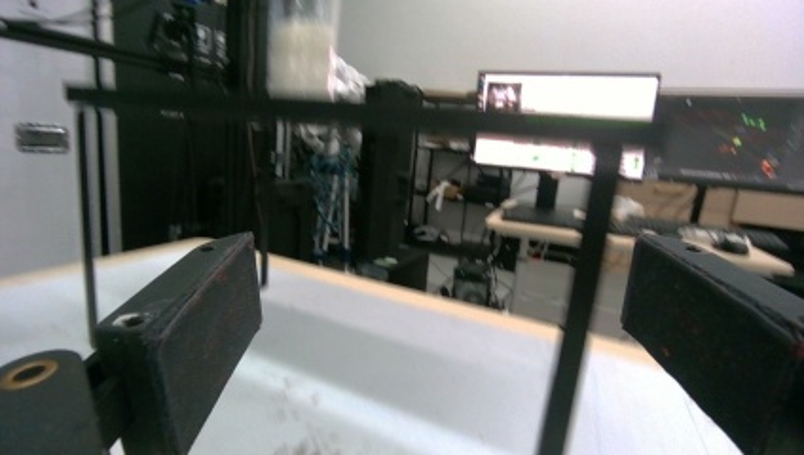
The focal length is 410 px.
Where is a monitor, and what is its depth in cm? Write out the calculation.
Location: (732, 145)
Opposite edges: (726, 95), (726, 186)
Apparent size = 186 - 95 = 91 px
Physical size ≈ 29.2 cm
Distance from the camera = focal length · physical size / apparent size = 410 · 29.2 / 91 = 131.6 cm
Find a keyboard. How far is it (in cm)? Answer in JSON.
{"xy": [560, 218], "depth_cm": 137.9}
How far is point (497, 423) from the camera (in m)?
0.306
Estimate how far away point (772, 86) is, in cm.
231.8
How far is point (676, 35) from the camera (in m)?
2.487
